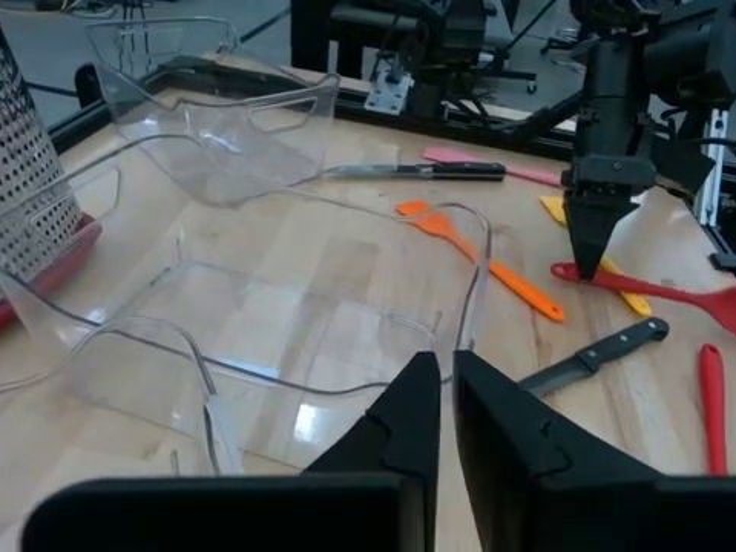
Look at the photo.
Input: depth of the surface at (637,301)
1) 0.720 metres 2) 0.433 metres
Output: 2)
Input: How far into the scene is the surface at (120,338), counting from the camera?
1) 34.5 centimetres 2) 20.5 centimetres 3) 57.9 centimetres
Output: 1)
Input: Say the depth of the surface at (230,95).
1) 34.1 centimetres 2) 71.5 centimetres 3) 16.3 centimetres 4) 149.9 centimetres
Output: 2)
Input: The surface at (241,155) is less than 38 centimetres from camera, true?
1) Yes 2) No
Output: 2)
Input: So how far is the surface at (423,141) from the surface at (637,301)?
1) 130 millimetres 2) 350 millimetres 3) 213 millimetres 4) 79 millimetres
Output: 2)
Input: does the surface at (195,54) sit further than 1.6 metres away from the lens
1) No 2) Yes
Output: 1)
